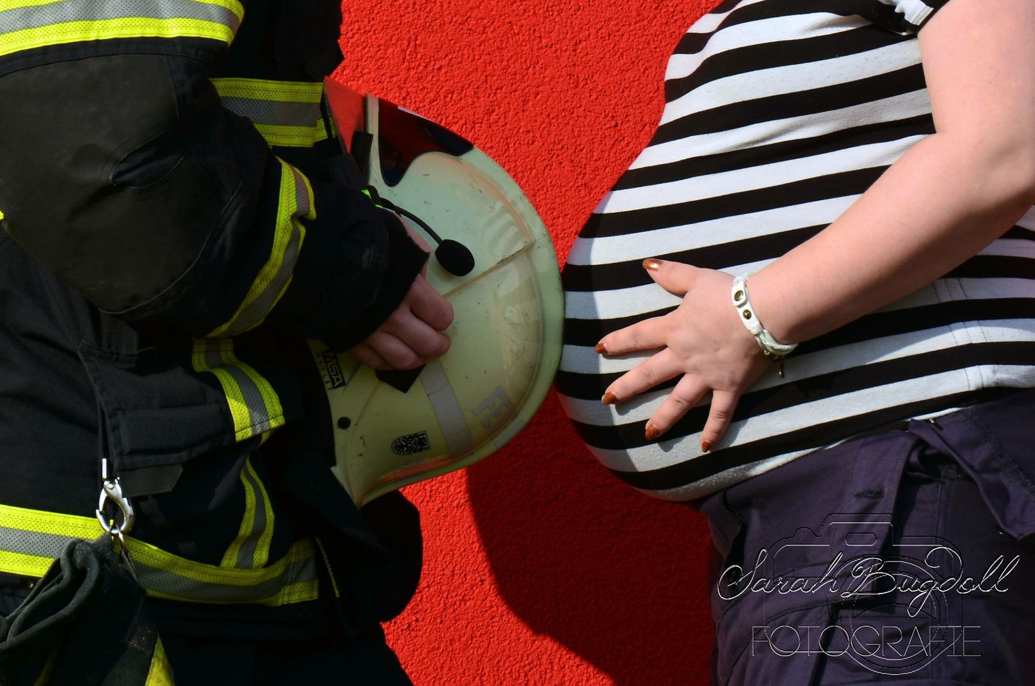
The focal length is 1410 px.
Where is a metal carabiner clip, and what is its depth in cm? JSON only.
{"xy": [119, 502], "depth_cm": 117.6}
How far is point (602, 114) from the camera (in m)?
1.895
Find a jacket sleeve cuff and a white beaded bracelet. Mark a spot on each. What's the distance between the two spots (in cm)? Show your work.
Jacket sleeve cuff: at (348, 270), depth ≈ 122.0 cm
White beaded bracelet: at (755, 324), depth ≈ 127.2 cm
Difference in the image plane ≈ 36.5 cm
Depth difference = 127.2 − 122.0 = 5.2 cm
Straight-line distance = √(difference in the image plane² + depth difference²) = √(36.5² + 5.2²) = 36.9 cm
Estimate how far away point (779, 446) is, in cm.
132.1
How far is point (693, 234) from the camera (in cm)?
135.7
